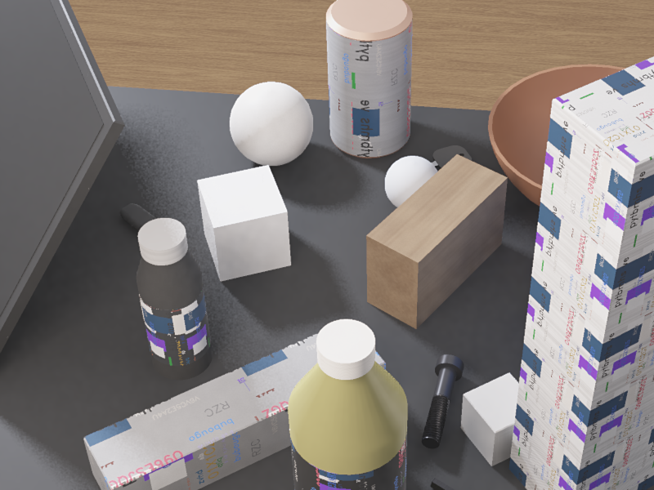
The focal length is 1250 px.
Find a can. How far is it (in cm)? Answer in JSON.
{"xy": [369, 75], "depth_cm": 95.3}
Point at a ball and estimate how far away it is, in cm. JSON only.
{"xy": [271, 123], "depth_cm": 96.5}
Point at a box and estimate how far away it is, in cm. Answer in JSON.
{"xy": [204, 427], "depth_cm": 77.3}
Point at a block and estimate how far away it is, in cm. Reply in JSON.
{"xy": [491, 417], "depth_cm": 77.7}
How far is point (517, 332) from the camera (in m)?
0.87
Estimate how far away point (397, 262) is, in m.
0.85
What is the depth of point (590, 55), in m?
2.57
